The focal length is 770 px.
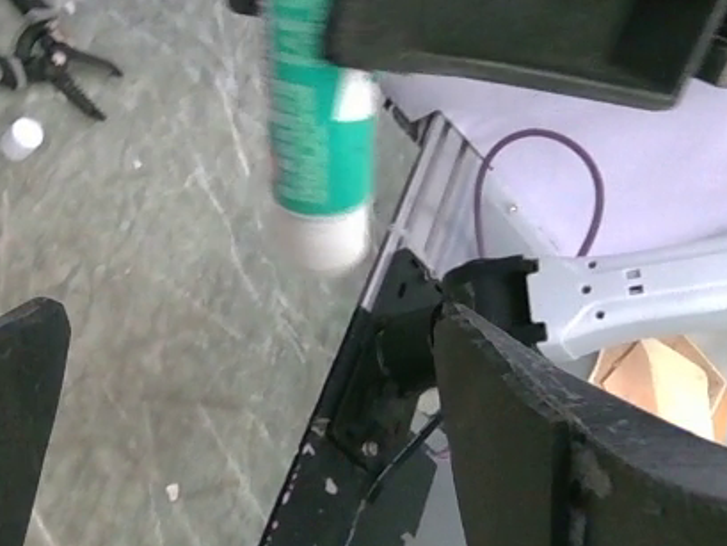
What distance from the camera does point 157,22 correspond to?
0.569 metres

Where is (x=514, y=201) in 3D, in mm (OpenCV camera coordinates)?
(164, -80, 869)

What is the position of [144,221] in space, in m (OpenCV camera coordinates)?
(-0.150, -0.035, 0.510)

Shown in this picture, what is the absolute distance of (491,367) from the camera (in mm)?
113

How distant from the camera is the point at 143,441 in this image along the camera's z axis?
466mm

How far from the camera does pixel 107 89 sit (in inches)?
20.40

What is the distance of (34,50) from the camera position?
1.569 feet

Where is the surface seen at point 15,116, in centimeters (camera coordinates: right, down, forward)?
(-22.1, -9.9, 46.0)

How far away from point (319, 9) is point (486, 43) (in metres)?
0.031

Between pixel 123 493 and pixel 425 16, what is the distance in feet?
1.317

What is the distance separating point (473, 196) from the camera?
816 mm

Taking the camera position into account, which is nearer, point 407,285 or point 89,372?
point 89,372

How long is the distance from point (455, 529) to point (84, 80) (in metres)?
0.452

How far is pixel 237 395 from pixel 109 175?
0.569 ft

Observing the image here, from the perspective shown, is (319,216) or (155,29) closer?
(319,216)

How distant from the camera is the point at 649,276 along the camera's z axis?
50.8 cm

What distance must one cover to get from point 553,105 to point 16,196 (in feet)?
1.728

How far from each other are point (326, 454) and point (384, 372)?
8.7cm

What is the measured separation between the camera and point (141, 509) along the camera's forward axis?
1.487 feet

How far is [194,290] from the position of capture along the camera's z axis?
0.526 metres

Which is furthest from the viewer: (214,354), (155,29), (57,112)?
(155,29)

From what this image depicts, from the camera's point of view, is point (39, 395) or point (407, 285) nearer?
point (39, 395)

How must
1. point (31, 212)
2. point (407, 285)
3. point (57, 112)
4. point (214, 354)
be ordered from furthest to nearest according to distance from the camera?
point (407, 285)
point (214, 354)
point (57, 112)
point (31, 212)
